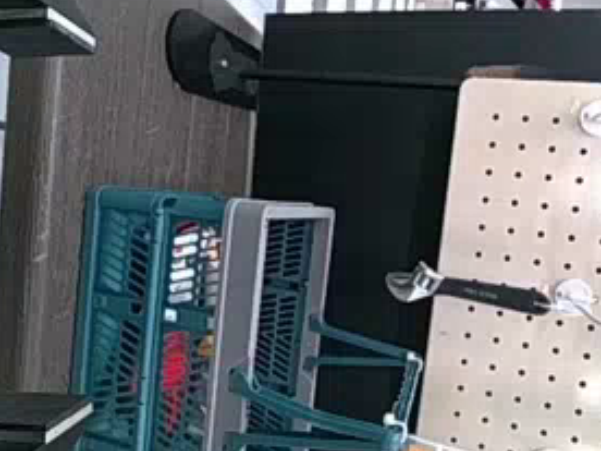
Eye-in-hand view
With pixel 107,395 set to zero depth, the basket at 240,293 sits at -3.1 inches.
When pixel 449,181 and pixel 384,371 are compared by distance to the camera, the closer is pixel 449,181.
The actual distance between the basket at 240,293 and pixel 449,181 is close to 11.1 inches.
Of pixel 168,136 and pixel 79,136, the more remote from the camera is pixel 168,136.
